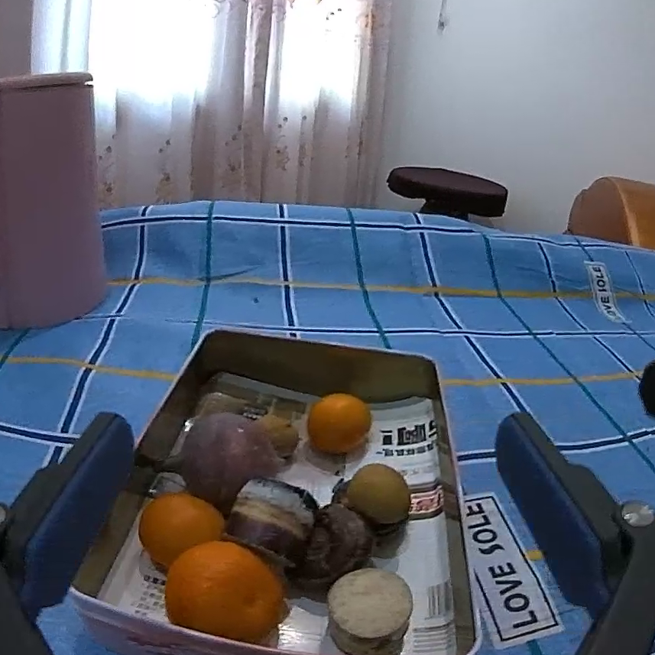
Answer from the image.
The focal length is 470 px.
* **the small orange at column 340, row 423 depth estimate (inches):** 10.0
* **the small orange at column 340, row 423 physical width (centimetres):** 3.7
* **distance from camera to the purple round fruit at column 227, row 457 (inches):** 7.7
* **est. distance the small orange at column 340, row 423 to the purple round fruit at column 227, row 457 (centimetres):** 7.9
